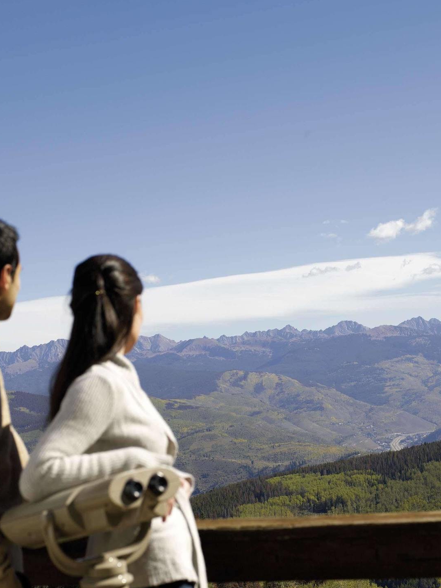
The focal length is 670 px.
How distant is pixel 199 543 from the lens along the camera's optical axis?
8.53ft

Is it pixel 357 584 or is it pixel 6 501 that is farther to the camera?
pixel 357 584

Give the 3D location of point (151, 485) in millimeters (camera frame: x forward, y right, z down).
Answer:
(2023, -210, 578)

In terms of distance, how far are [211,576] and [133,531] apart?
2.79ft

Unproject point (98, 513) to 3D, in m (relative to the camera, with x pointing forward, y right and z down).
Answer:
(1.98, -0.36, 0.65)

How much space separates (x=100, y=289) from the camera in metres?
2.47

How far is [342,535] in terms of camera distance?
9.29ft

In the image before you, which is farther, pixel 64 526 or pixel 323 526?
pixel 323 526

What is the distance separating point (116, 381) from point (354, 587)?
230 ft

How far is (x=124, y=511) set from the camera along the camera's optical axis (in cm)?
202

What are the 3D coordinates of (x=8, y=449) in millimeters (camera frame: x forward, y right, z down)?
(2530, -795, 583)

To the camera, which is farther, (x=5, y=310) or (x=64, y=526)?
(x=5, y=310)

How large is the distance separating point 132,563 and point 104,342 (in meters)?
0.79

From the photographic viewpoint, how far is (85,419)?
227cm

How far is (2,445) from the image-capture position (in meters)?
2.51

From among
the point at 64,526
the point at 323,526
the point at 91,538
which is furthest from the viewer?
the point at 323,526

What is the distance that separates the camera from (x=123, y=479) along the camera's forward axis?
6.38 feet

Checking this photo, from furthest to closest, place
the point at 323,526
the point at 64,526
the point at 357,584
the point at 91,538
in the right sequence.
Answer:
the point at 357,584, the point at 323,526, the point at 91,538, the point at 64,526

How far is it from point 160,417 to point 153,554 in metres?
0.48

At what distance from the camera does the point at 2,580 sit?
2.29 meters

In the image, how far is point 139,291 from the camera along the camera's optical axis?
2.59m

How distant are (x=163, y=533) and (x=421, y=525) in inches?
44.2

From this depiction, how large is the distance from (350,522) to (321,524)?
13cm
